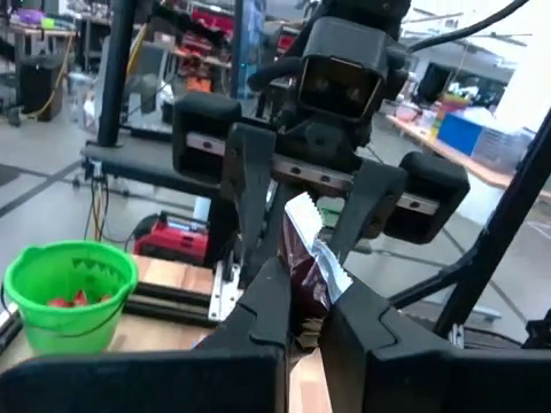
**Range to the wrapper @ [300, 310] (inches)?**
roughly 2.9 inches

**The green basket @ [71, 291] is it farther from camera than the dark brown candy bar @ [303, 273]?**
yes

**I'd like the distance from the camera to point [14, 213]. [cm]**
roughly 228.2 centimeters

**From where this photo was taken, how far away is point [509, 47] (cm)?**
roughly 397.5 centimeters

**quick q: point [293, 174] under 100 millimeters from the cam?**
no

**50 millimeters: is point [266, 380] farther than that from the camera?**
no

